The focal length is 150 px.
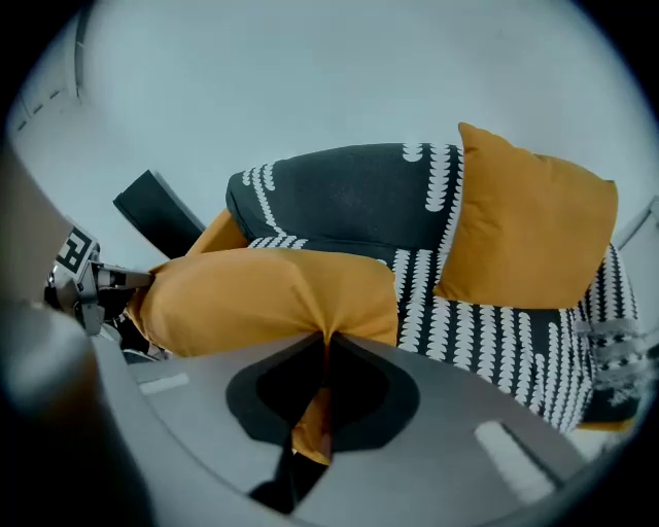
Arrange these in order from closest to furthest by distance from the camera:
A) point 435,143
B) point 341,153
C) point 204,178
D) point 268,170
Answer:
point 435,143
point 341,153
point 268,170
point 204,178

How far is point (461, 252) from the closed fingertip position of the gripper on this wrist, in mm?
326

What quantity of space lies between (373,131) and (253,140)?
42.3 centimetres

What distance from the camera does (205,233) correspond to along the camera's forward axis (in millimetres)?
607

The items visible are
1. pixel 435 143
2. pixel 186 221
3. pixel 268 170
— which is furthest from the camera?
pixel 186 221

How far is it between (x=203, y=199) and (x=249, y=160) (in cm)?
68.0

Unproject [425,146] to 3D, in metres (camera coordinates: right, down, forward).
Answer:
(0.238, -0.279, 0.294)

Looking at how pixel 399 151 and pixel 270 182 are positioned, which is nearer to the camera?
pixel 399 151

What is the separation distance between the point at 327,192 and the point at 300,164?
134 millimetres

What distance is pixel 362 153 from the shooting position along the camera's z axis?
1.188ft

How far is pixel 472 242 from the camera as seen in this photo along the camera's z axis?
234mm

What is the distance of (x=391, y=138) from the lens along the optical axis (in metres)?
0.330

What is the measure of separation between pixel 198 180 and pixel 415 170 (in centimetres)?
114.8

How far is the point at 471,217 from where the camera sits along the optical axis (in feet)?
0.737

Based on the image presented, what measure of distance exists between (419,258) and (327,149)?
1.443 ft

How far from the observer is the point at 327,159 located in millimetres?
409

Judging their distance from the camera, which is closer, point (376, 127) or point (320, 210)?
point (376, 127)

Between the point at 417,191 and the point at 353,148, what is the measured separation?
21.0 centimetres

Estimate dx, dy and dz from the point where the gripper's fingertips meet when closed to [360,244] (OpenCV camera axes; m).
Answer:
(0.120, -0.110, 0.424)

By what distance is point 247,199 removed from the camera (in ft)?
1.987

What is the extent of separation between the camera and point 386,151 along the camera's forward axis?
335mm

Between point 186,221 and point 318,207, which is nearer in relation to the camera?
point 318,207

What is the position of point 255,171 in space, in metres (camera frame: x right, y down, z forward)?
(-0.282, -0.349, 0.528)

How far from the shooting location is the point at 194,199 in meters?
0.948

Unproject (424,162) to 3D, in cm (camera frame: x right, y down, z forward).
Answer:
(22.9, -23.5, 29.9)

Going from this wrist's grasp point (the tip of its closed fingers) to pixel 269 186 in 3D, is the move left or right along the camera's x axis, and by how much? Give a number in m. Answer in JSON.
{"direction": "left", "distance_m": 0.212}
